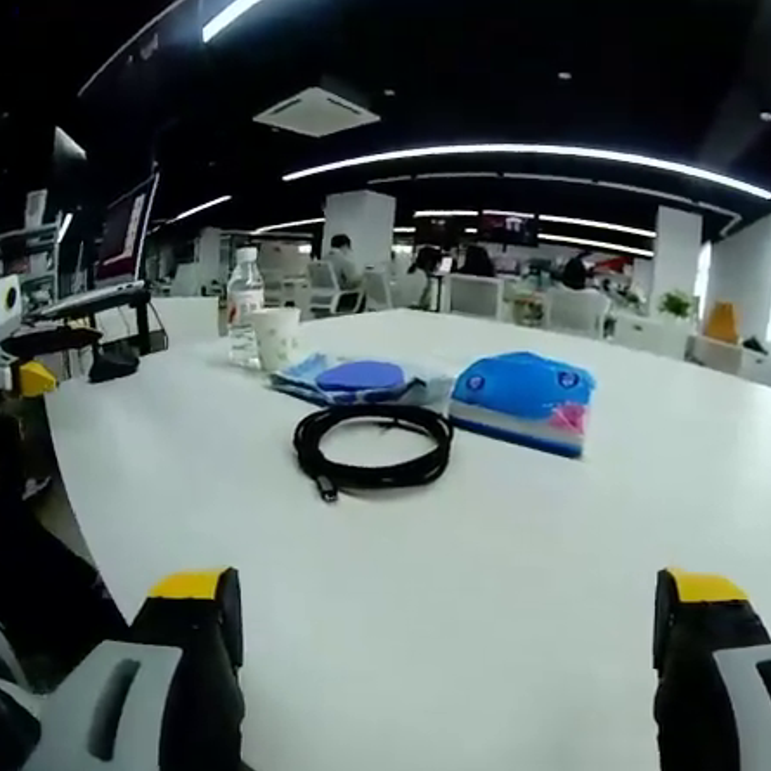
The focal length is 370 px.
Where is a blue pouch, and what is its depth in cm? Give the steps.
Position in the image: (517, 397)
Opposite edges: (457, 381), (586, 414)
Size in pixels = √((586 − 457)² + (414 − 381)²) = 133 px
True size ≈ 12.8 cm
Depth = focal length × true size ÷ size in pixels = 370 × 12.8 ÷ 133 = 35.6 cm
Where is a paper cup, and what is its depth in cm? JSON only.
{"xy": [274, 323], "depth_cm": 45.9}
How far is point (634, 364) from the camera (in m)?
0.77
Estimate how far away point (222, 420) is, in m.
0.33
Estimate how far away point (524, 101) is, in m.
2.79
